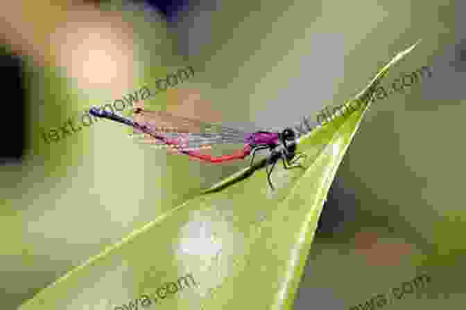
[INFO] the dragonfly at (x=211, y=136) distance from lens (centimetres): 10.4
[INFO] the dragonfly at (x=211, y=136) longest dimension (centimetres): 3.8
